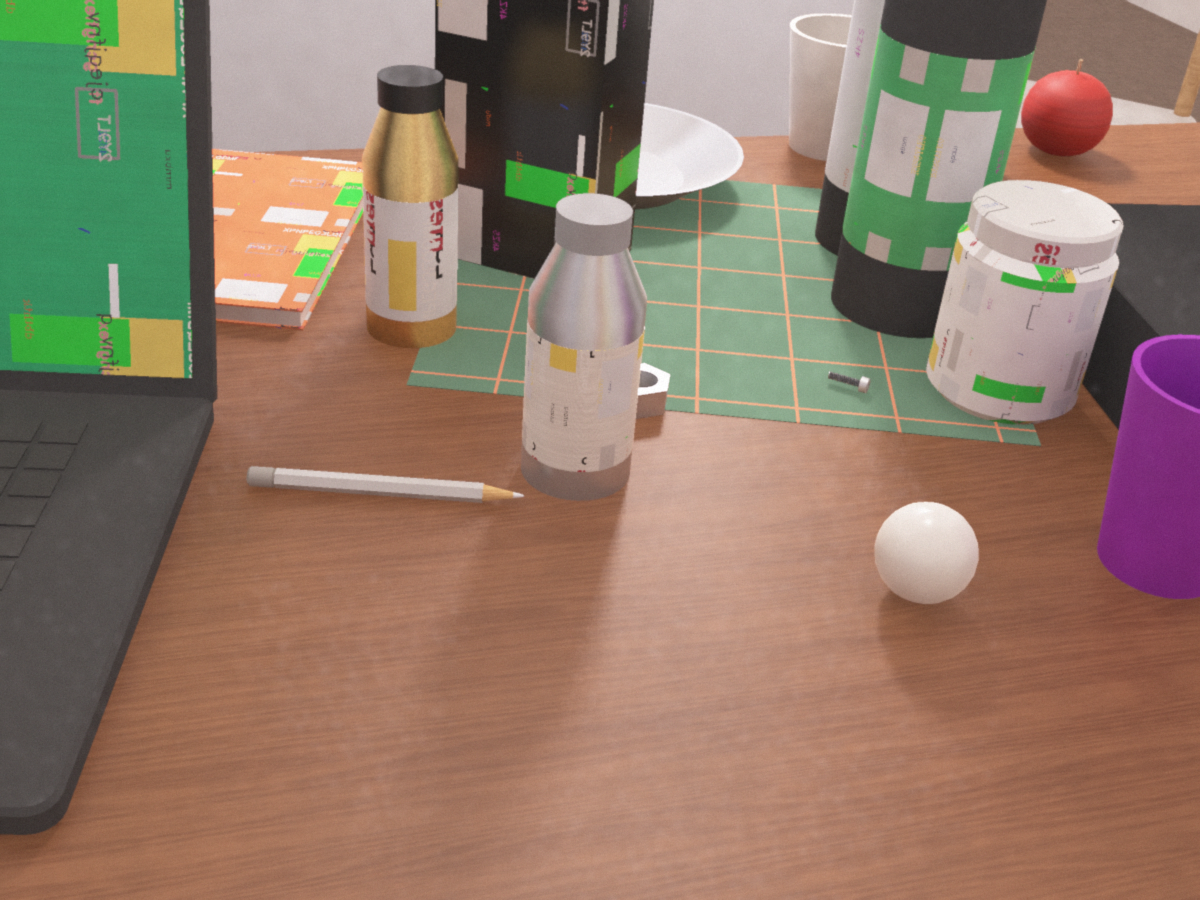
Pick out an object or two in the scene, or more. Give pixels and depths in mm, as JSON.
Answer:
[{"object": "pencil", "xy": [375, 485], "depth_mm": 570}]

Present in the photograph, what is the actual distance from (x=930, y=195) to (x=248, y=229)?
14.44 inches

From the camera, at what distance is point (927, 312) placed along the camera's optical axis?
28.23 inches

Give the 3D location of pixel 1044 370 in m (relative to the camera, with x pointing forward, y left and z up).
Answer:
(0.635, -0.207, 0.037)

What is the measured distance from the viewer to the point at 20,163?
573 mm

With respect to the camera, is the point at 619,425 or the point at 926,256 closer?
the point at 619,425

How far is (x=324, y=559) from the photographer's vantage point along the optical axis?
537 millimetres

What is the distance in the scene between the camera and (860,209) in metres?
0.709

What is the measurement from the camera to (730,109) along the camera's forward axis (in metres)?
1.340

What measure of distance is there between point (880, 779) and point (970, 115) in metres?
0.347

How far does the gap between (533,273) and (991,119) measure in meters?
0.251

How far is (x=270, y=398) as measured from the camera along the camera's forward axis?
2.072 ft

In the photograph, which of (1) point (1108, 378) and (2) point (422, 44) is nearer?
(1) point (1108, 378)

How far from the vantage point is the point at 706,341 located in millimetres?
706

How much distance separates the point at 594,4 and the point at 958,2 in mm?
171

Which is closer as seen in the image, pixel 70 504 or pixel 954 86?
pixel 70 504

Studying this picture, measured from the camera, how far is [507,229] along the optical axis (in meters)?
0.741

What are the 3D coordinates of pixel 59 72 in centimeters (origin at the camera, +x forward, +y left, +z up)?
(56.4, 22.4, 15.6)
